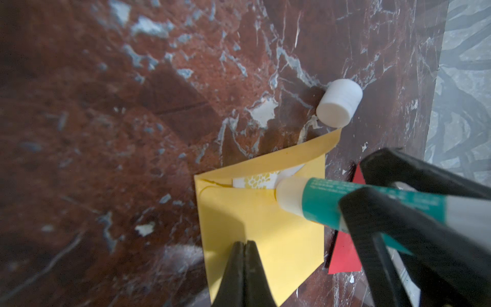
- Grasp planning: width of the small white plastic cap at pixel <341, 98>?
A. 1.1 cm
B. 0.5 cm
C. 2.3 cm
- C.
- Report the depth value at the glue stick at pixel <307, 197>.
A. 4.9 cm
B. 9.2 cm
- B.
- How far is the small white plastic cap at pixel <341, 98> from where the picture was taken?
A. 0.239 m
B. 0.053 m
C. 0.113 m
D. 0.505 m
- C.
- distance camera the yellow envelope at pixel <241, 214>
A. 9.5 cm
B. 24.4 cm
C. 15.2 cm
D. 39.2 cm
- A.
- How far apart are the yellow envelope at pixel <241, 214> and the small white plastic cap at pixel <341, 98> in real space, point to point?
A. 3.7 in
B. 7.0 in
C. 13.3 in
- A.
